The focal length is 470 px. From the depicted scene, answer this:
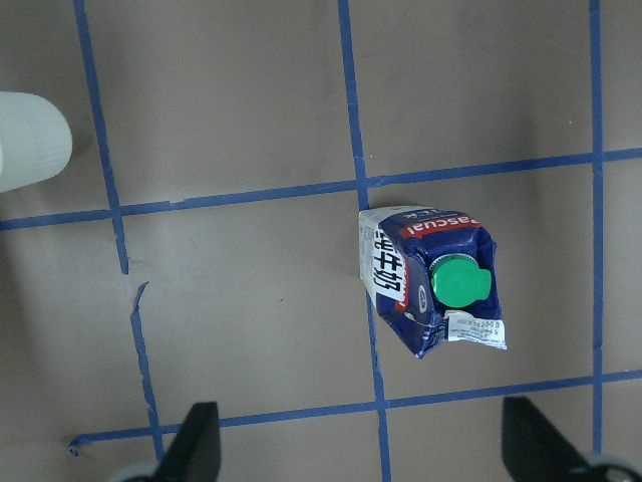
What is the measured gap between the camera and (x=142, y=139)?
0.447 meters

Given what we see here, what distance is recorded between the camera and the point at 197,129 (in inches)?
17.58

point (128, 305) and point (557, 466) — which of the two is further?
point (128, 305)

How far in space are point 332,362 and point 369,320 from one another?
2.35 inches

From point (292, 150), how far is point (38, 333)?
0.323 meters

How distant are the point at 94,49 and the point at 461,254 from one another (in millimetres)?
378

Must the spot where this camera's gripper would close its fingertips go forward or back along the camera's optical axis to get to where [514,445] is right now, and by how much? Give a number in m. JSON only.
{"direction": "back", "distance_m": 0.024}

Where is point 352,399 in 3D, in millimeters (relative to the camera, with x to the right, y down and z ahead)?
(32, 170, 503)

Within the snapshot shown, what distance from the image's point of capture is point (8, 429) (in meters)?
0.499

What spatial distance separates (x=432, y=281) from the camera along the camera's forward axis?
285 mm

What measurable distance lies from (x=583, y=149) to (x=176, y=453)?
47.4 centimetres

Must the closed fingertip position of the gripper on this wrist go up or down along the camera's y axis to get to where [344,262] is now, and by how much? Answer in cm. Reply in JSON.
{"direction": "up", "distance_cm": 3.6}

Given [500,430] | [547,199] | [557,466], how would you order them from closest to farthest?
[557,466], [547,199], [500,430]

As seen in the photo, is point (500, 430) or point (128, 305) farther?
point (500, 430)

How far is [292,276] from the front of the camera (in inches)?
18.74

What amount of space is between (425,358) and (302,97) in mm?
296

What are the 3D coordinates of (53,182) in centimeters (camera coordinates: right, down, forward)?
(-26.2, -5.7, 45.2)

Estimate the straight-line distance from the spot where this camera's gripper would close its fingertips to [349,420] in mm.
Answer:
374

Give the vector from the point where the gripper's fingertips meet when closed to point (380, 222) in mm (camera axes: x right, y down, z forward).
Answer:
(33, -72, 201)

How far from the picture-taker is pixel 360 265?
0.453 m

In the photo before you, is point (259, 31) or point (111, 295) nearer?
point (259, 31)

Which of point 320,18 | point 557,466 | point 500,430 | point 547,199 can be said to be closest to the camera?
point 557,466

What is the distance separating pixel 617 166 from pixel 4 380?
66.8cm

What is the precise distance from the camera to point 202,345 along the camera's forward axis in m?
0.487

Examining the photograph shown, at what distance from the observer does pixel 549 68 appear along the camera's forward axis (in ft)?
1.459

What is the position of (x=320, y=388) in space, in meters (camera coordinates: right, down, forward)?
(-0.003, 0.157, 0.500)

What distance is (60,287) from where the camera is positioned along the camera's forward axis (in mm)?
472
